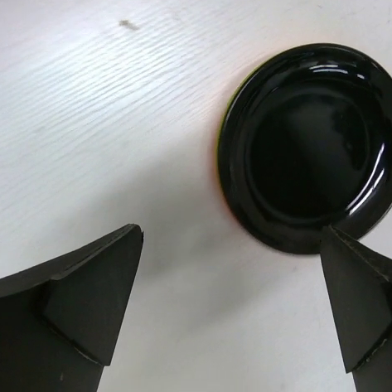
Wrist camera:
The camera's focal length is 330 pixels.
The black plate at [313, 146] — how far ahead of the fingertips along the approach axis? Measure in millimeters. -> 99 millimeters
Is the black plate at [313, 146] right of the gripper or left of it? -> Right
